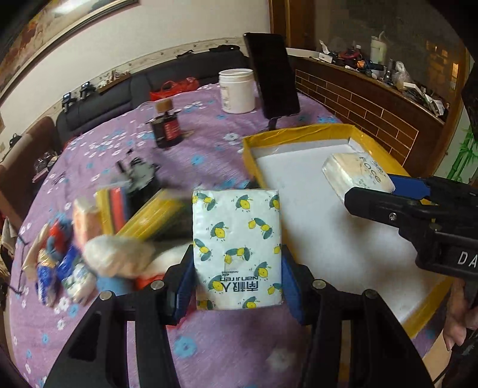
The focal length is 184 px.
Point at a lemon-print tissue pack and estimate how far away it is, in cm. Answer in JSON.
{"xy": [238, 249], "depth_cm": 9.9}
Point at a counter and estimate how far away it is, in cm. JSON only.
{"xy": [209, 143], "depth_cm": 33.2}
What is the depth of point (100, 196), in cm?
17.7
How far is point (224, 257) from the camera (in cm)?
9.7
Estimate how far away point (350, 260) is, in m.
0.170
